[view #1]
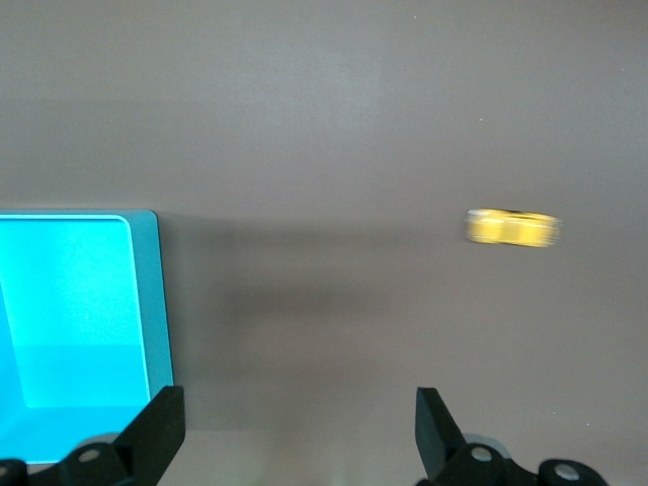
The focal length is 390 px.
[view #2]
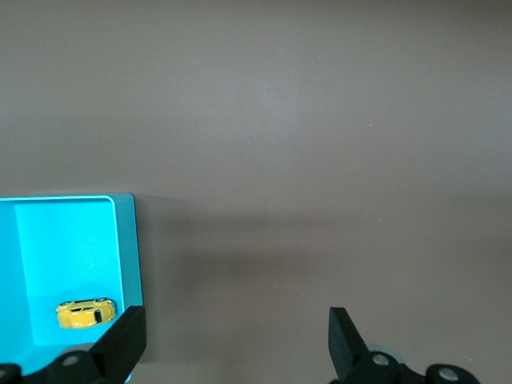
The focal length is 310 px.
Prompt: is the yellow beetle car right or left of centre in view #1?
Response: right

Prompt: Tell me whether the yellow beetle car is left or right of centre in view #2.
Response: left

